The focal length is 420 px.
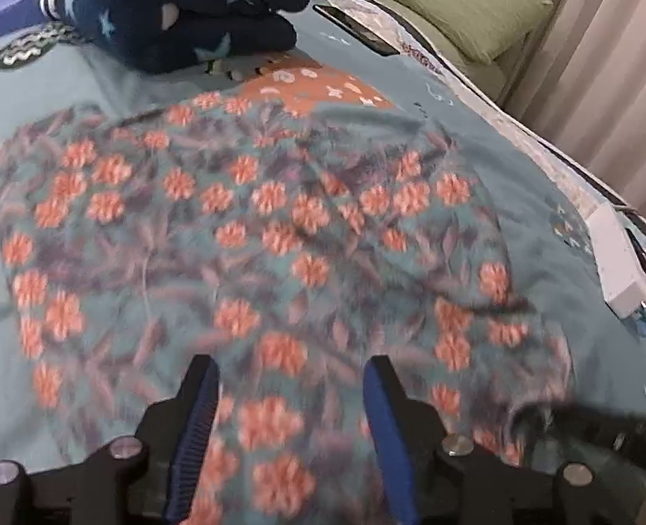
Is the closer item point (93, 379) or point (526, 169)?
point (93, 379)

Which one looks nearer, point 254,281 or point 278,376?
point 278,376

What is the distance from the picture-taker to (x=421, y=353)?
0.610 feet

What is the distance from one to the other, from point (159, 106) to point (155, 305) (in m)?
0.183

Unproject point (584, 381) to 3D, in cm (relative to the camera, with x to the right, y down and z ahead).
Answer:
(18.1, 8.0, 24.0)

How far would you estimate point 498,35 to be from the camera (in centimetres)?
85.2

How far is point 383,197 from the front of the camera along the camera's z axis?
0.739 feet

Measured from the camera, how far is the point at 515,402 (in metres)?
0.177

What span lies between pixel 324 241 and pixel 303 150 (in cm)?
6.6

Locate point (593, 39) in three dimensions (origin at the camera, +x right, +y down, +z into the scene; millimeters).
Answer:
(764, -609, 865)

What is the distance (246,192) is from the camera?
227 mm

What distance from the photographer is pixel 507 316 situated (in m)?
0.202

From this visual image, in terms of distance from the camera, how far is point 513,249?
29.2cm

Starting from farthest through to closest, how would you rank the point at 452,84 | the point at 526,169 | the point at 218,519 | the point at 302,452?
the point at 452,84
the point at 526,169
the point at 302,452
the point at 218,519

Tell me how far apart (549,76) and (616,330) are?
1019 millimetres

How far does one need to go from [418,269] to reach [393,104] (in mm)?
239

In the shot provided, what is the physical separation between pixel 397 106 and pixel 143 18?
0.247 meters

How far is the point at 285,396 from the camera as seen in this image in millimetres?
165

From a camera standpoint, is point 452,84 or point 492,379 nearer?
point 492,379

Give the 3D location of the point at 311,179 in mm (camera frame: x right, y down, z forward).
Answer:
(-6, -46, 231)

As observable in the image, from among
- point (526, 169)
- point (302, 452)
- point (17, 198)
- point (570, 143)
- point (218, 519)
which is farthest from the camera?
point (570, 143)

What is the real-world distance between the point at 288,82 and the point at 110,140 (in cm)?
18.8

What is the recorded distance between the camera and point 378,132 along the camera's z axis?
1.100 feet
